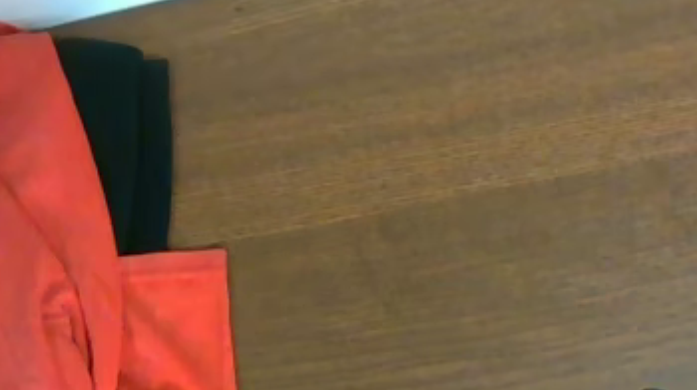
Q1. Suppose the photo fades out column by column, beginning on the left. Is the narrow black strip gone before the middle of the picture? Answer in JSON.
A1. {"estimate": "yes"}

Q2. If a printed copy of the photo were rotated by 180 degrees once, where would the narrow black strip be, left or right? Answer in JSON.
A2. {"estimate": "right"}

